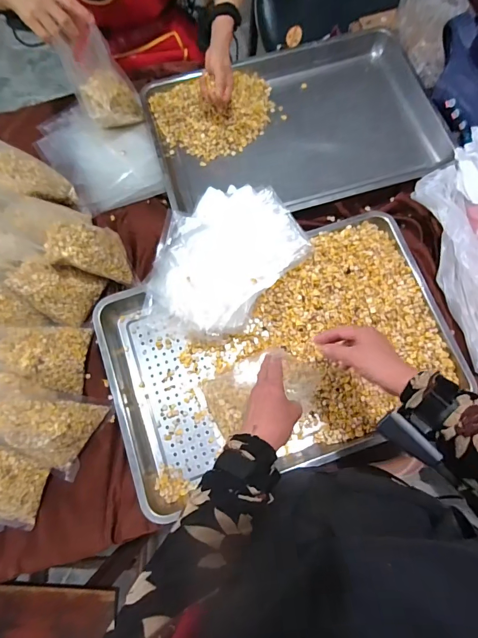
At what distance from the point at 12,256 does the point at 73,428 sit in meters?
0.30

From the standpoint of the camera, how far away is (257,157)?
0.81 m

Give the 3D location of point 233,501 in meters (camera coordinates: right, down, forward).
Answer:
(-0.005, 0.174, 0.347)

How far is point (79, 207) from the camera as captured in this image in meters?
0.77

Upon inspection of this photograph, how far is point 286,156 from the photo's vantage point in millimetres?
814

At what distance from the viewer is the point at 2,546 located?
2.000 ft

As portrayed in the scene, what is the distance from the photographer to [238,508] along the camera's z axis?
344 millimetres

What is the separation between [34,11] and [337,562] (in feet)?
2.87

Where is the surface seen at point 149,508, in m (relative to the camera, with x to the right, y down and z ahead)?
(-0.142, 0.299, 0.574)

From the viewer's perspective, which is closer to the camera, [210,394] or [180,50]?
[210,394]

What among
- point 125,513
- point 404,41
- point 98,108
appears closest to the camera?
point 125,513

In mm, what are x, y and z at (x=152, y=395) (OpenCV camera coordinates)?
(-158, 138, 662)

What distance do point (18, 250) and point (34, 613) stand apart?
71.6cm

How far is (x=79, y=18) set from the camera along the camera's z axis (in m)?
0.63

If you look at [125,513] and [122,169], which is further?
[122,169]

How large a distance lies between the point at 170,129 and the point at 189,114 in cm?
5.3

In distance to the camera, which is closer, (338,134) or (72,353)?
(72,353)

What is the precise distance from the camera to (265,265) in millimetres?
657

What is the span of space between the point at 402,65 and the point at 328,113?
0.667 ft

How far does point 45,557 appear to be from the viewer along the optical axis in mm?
606

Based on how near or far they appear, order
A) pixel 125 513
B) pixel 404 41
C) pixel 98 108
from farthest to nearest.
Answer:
pixel 404 41, pixel 98 108, pixel 125 513

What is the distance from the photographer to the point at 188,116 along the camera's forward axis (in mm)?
800
